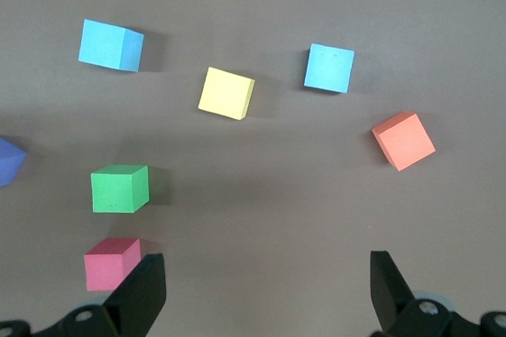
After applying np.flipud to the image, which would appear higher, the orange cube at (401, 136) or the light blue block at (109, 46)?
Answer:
the orange cube
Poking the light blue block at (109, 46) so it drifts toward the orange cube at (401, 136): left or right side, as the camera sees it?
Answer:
left
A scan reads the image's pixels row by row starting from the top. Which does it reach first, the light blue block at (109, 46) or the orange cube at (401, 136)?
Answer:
the light blue block
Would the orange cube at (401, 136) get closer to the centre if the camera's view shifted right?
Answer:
yes
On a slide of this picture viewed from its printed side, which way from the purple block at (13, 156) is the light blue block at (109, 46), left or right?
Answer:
right
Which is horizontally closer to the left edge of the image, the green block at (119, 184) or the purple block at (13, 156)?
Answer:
the purple block
